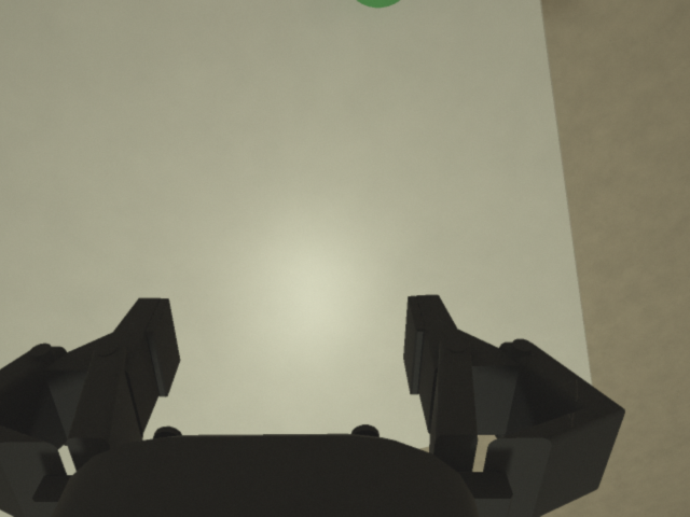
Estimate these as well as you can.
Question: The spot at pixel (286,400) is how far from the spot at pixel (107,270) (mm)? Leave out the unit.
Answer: 287

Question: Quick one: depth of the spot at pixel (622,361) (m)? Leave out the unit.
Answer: 1.899

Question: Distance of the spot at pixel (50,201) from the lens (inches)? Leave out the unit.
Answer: 23.1

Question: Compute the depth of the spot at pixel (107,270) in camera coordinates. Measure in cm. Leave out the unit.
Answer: 63.1

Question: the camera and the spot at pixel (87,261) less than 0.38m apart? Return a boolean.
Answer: false

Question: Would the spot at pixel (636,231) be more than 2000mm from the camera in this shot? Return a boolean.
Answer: false

